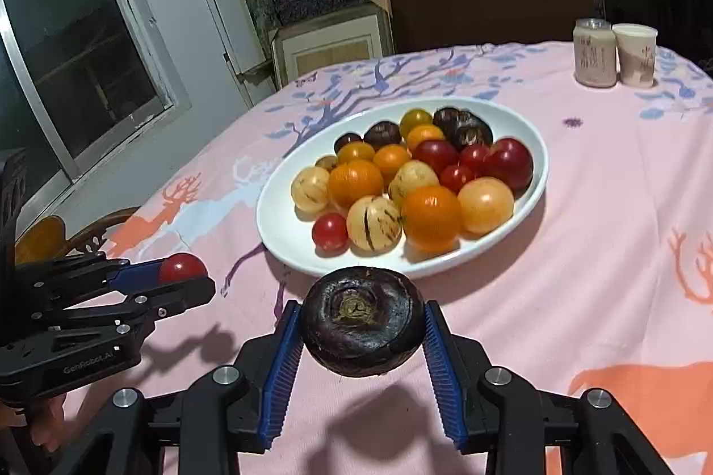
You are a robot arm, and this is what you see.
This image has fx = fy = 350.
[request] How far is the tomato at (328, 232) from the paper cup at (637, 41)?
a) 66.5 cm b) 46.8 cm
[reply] b)
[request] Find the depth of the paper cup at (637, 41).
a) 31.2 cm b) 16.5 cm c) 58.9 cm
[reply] a)
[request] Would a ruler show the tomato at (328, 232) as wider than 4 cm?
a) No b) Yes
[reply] a)
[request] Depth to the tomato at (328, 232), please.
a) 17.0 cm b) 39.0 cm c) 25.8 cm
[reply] c)
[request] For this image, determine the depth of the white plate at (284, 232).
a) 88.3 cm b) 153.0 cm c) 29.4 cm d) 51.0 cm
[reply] c)
